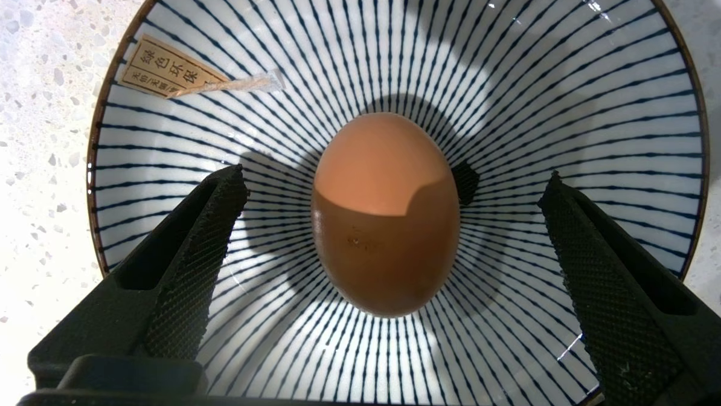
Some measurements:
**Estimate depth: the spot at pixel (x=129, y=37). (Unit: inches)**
About 3.9in from the camera.

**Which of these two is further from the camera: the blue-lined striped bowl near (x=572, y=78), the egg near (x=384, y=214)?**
The blue-lined striped bowl is the farther one.

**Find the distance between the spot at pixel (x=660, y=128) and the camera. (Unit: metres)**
Around 0.112m.

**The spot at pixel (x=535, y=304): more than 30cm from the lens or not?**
no

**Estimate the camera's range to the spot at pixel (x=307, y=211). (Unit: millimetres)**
Looks like 142mm.

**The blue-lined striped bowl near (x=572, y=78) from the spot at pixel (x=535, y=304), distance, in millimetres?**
About 77mm, straight-line.

